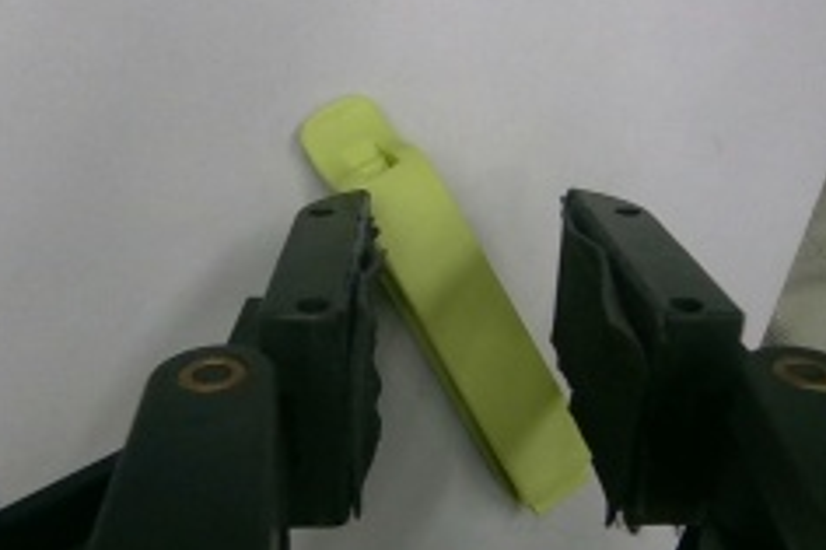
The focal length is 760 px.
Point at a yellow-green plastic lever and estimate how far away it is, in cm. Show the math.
Location: (456, 331)
Edge pixels: (335, 103), (571, 492)
Apparent size = sqrt((571 - 335)^2 + (492 - 103)^2) = 455 px
Actual size ≈ 6.8 cm
Distance = focal length * actual size / apparent size = 760 * 6.8 / 455 = 11.4 cm
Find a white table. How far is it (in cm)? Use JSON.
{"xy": [26, 131], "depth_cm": 10.5}
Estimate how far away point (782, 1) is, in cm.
13.6
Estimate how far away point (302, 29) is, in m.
0.115
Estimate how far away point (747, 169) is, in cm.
13.1
